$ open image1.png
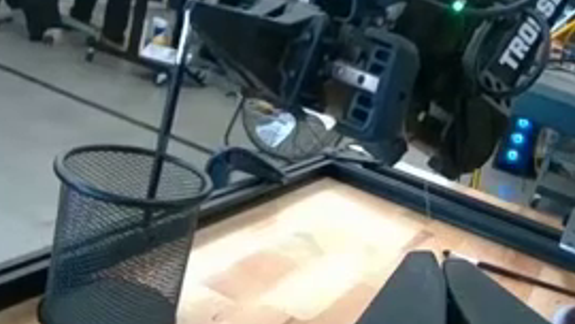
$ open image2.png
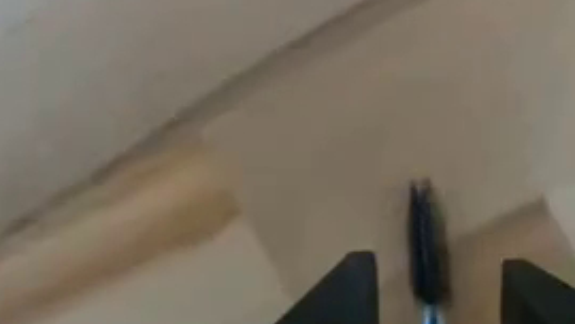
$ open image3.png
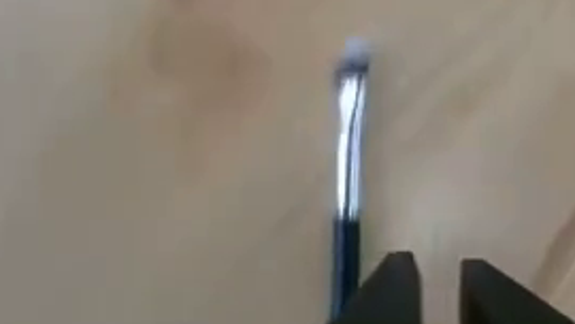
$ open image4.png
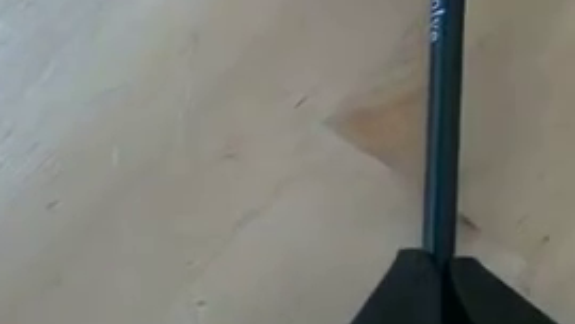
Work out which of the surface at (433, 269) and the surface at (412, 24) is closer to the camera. I'd say the surface at (433, 269).
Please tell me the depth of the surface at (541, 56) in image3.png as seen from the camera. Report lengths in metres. 0.17 metres or so.
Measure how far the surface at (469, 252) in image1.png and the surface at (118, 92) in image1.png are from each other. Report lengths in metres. 2.55 metres or so.
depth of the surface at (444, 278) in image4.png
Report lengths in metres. The surface at (444, 278) in image4.png sits about 0.10 metres away.
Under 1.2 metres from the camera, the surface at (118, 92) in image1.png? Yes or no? no
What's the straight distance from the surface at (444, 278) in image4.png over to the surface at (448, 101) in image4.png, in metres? Best guess: 0.04 metres.
